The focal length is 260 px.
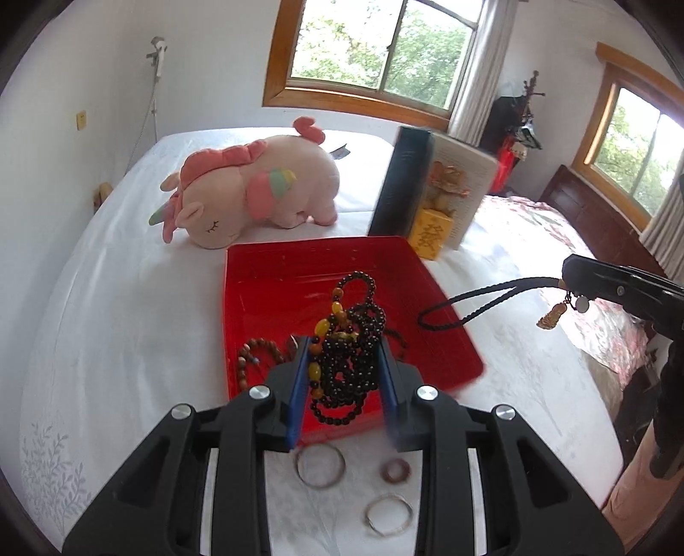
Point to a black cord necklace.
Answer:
[470, 300]

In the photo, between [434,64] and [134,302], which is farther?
[434,64]

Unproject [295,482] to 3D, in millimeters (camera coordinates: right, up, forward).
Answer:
(-45, -187, 188)

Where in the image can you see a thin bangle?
(319,464)

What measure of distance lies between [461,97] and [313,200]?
2007 millimetres

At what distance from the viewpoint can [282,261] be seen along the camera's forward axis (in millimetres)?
340

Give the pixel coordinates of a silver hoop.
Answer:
(388,513)

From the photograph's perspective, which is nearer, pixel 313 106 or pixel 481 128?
pixel 313 106

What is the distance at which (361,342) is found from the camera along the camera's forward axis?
11.4cm

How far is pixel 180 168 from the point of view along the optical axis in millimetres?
569

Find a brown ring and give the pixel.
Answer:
(396, 471)

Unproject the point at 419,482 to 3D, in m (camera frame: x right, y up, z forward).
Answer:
(0.077, -0.204, 0.200)

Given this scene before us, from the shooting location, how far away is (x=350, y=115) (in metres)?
1.575

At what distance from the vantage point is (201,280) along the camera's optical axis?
33.3cm

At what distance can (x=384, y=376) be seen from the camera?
0.303 ft

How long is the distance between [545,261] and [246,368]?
1.728 metres

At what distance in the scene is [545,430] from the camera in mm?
242

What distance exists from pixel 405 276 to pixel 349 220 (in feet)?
0.617

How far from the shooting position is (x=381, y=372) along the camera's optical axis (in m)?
0.099

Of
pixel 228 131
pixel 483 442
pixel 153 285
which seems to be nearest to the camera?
pixel 483 442

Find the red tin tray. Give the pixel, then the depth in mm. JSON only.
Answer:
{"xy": [274, 274], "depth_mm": 351}

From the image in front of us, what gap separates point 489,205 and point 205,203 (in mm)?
1869

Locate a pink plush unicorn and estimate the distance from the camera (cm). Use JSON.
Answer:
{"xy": [252, 193], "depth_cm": 32.9}
